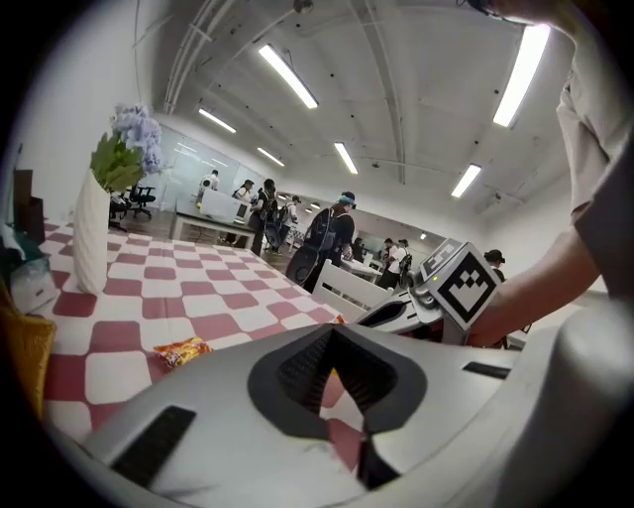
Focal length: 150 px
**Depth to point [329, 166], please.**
approximately 4.14 metres

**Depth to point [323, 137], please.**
approximately 2.98 metres

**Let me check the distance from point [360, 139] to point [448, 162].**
approximately 1.87 metres

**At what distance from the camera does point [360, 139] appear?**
approximately 2.70 metres

